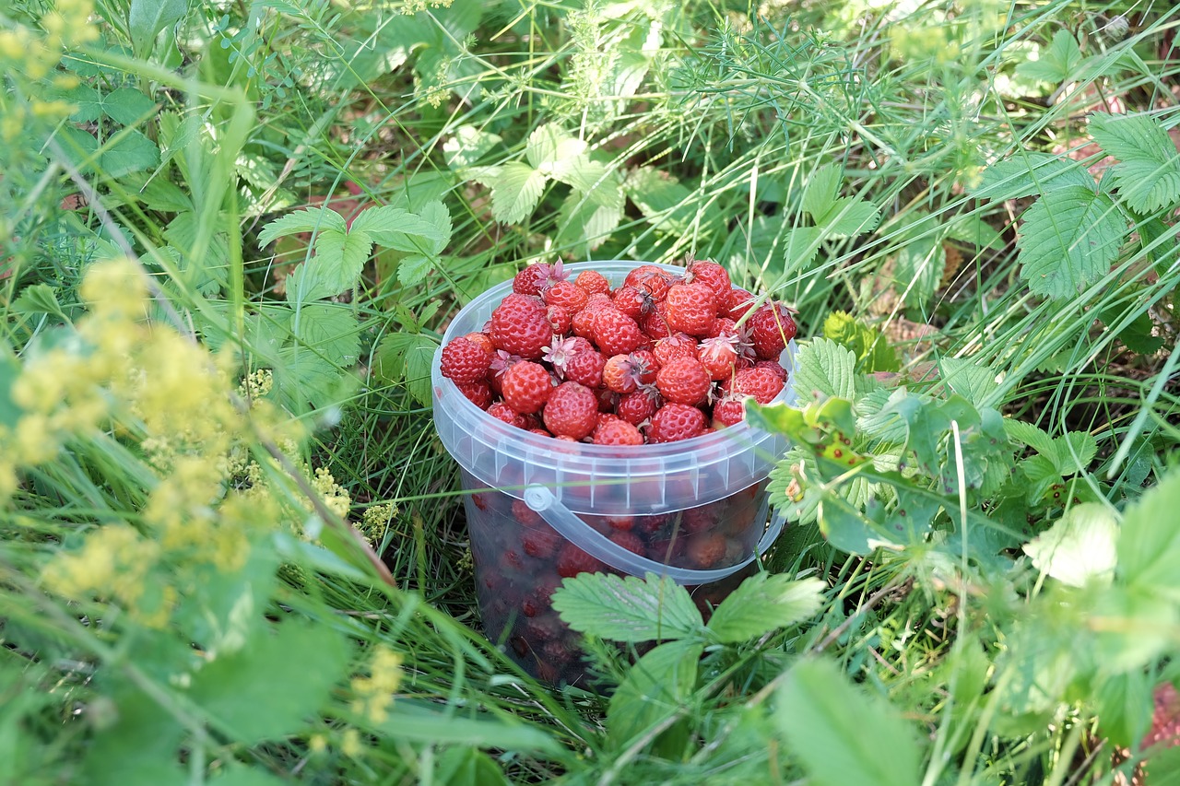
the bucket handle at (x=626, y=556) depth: 428mm.
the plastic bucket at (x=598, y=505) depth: 418mm.
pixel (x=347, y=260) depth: 462mm.
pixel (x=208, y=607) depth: 297mm.
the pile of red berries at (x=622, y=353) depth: 444mm.
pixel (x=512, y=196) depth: 548mm.
